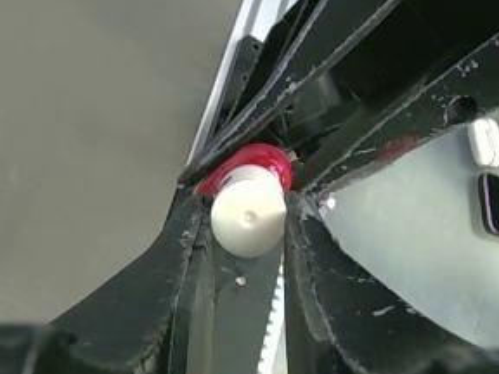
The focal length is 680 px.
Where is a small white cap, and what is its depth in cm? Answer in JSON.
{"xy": [248, 205], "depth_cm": 13.8}
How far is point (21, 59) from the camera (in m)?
0.519
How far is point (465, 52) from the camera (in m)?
0.185
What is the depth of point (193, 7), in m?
0.639
